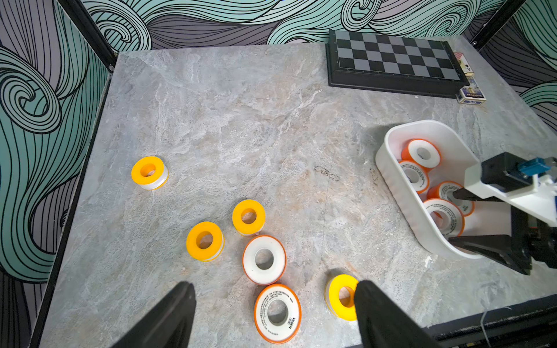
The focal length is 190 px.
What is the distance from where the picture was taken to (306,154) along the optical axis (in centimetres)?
43.6

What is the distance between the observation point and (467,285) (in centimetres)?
33.1

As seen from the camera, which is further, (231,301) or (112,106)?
(112,106)

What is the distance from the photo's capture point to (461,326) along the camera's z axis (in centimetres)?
30.7

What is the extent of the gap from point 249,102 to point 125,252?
0.394m

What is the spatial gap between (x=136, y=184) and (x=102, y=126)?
18.1cm

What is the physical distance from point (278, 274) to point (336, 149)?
0.278 metres

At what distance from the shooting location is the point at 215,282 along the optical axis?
12.82 inches

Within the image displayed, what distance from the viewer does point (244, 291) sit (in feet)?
1.059

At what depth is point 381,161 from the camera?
0.407 metres

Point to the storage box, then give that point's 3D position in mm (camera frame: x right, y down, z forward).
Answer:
(392,177), at (232, 2, 385)

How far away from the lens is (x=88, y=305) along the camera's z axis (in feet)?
0.998

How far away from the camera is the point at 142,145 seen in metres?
0.433

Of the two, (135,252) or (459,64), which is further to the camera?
(459,64)

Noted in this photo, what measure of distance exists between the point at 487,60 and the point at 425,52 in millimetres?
310

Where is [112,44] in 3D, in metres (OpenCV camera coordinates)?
(-0.460, -0.352, 0.550)

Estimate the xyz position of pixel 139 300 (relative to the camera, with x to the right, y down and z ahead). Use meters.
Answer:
(-0.217, 0.185, 0.309)

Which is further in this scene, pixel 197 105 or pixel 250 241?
pixel 197 105
